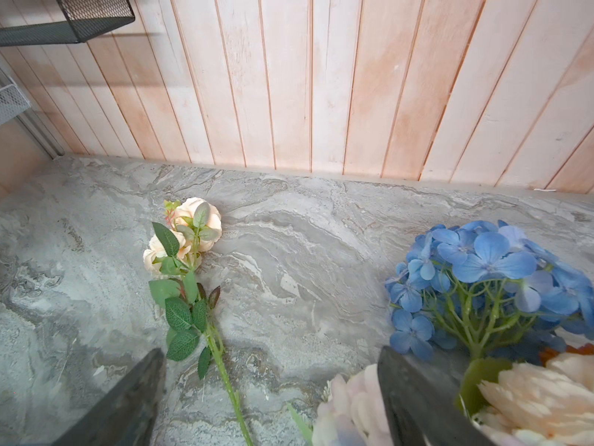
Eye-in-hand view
How far off is pixel (515, 355) from whoever took this picture in mm? 249 millimeters.
does pixel (206, 123) sit closer to the lens than pixel (550, 433) does No.
Tell me the distance between pixel (187, 348) and pixel (550, 433). Measure in mm. 306 millimeters.
Is pixel (187, 348) nearer the camera than pixel (133, 417), or is it the reverse? Pixel (133, 417).
How far is pixel (221, 112) from me, looking through this camera in mm? 472 millimeters.
what's the real distance pixel (515, 355) to pixel (206, 123)
Measure in mm. 546 millimeters.
please estimate depth for pixel (43, 147)
Measure in mm. 593 millimeters.
How far from pixel (133, 417) is pixel (221, 112) in mm? 491 millimeters.
